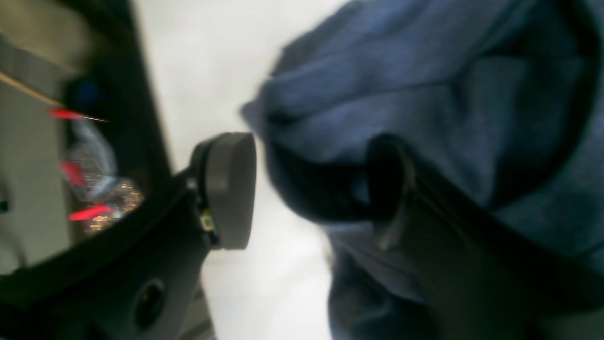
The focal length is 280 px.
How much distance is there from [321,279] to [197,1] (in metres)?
0.26

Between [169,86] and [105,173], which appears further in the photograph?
[105,173]

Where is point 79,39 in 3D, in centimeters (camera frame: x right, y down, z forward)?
(-58.2, -34.1, 72.6)

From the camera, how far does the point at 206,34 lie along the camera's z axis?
240mm

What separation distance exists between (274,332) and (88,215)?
0.62 meters

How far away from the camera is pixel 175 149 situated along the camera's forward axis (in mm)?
230

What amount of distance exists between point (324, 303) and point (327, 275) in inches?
0.70

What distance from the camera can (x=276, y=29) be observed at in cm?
22.0

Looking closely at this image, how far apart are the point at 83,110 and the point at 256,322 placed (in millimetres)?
741

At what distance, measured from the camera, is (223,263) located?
0.20m

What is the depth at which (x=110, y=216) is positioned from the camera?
0.59 metres

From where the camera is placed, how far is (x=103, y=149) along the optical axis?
0.62 meters

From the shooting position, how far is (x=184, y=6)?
25.2 cm

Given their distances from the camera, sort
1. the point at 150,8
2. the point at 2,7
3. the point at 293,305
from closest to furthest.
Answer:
the point at 293,305, the point at 150,8, the point at 2,7

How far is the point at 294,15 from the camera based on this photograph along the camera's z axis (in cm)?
21.7

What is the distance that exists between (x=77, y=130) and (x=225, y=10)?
0.63 m

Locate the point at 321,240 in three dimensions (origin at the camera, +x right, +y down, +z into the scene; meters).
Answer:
(0.014, 0.047, 0.185)

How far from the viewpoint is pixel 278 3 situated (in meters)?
0.22

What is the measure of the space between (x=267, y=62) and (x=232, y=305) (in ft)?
0.60

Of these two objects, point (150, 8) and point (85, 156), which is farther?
point (85, 156)

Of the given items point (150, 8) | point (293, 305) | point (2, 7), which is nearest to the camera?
point (293, 305)

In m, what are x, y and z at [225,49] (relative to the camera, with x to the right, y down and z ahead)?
(-0.063, -0.101, 0.231)

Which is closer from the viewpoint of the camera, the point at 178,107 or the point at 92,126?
the point at 178,107
